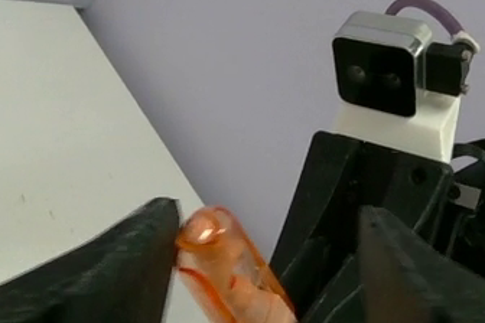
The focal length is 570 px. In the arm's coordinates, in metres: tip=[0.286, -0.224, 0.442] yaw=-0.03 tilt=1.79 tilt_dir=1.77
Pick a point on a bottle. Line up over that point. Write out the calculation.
Bottle: at (223, 268)
Spot straight below the gripper: (228, 244)
Error right in the image ≈ 0.004 m
Error up in the image ≈ -0.003 m
Image right, in the arm's axes = (cos(yaw), sin(yaw)) = (cos(-0.03), sin(-0.03)) = (1.000, -0.030)
Image up, in the arm's axes = (-sin(yaw), cos(yaw)) = (0.030, 1.000)
Move = error right × image right + error up × image up = 0.004 × (1.000, -0.030) + (-0.003) × (0.030, 1.000) = (0.004, -0.003) m
New position = tip + move = (0.286, -0.224) + (0.004, -0.003) = (0.290, -0.227) m
Distance to move = √(0.004² + (-0.003)²) = 0.005 m
Lined up before the move (within 0.02 m)? 0.005 < 0.02, so yes
